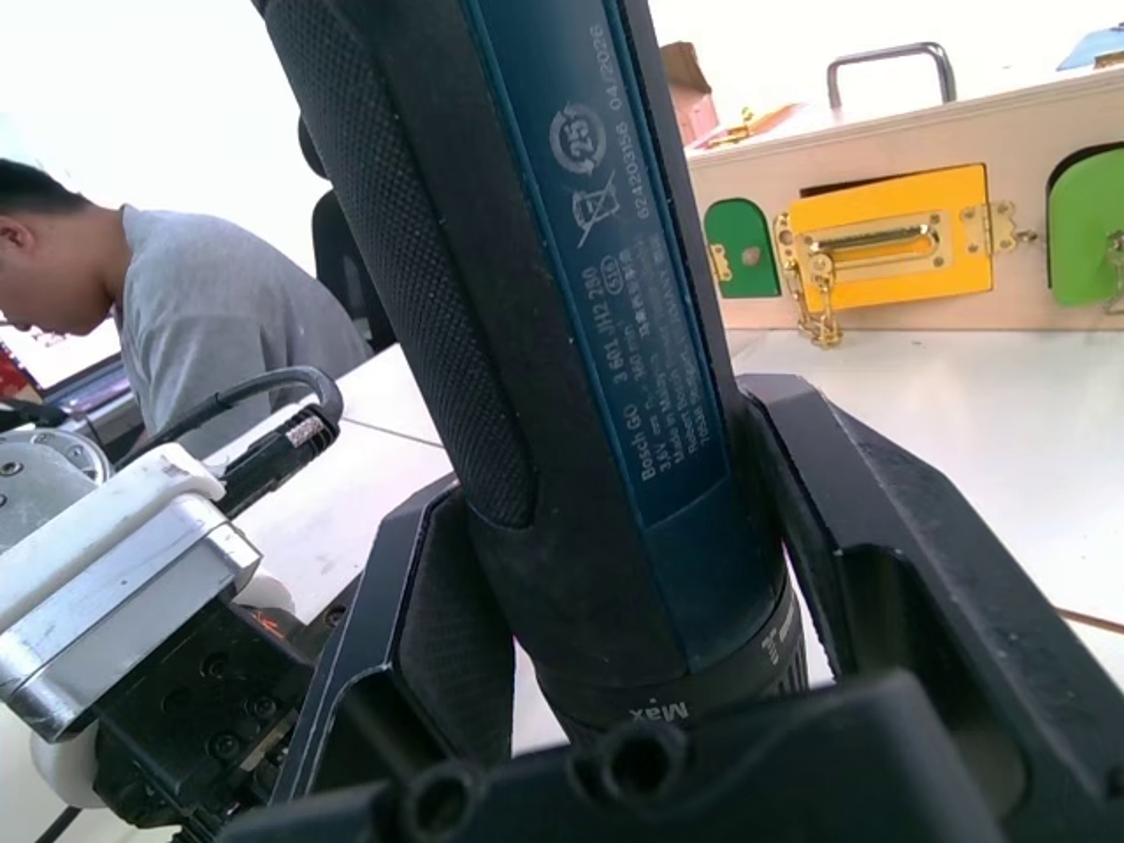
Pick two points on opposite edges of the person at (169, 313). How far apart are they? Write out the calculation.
Physical size ≈ 27.2 cm
Edge pixels: (141, 415), (198, 214)
Size in the image = sqrt((198 - 141)^2 + (415 - 214)^2) = 209 px
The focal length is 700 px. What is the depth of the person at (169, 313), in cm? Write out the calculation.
Depth = focal length * physical size / size in the image = 700 * 27.2 / 209 = 91.1 cm
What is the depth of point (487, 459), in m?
0.067
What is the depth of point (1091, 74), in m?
0.300
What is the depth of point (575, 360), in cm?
6.1
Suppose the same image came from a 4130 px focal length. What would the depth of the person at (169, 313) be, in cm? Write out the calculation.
Depth = focal length * physical size / size in the image = 4130 * 27.2 / 209 = 537.5 cm
